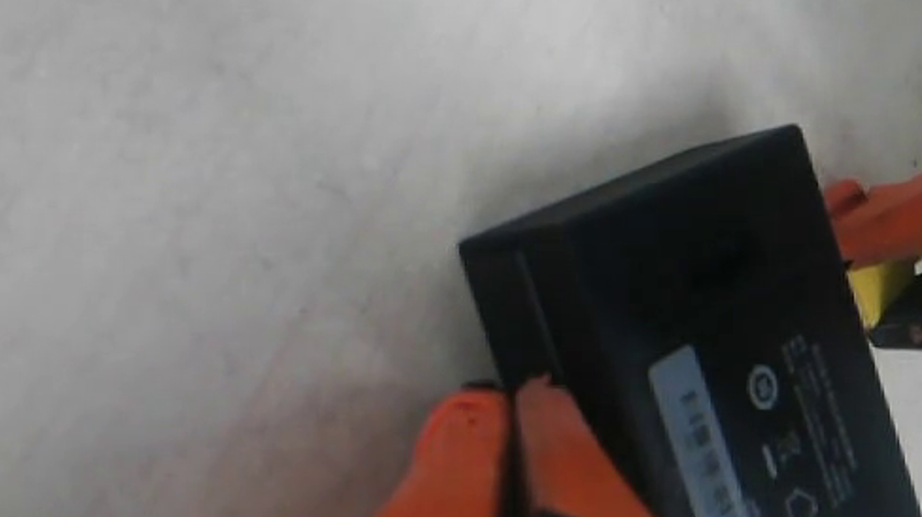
[request] Gripper needs to go left or right to reach the small white label strip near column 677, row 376? Use a full sentence.
[reply] The side of the gripper that the small white label strip is on is the right.
